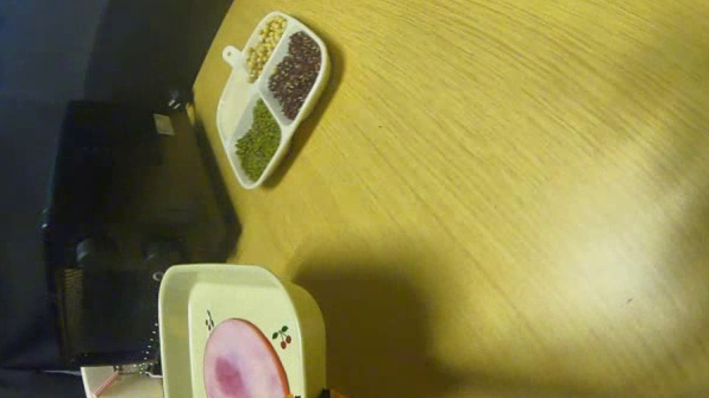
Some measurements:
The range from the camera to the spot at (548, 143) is 0.155 meters.
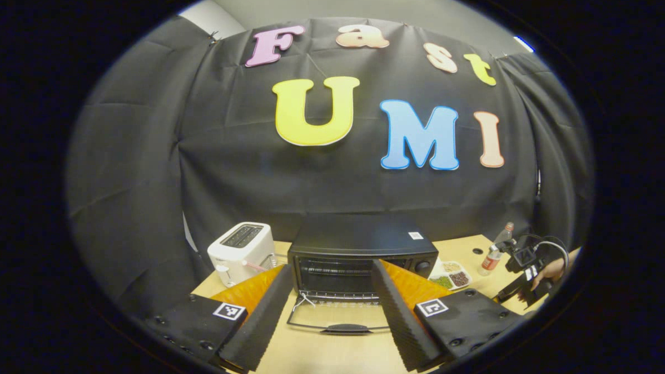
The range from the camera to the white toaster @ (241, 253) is 0.384 meters.
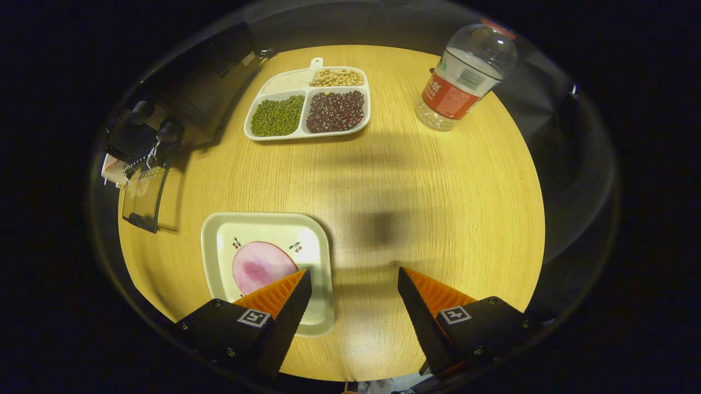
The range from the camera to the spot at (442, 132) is 0.192 meters.
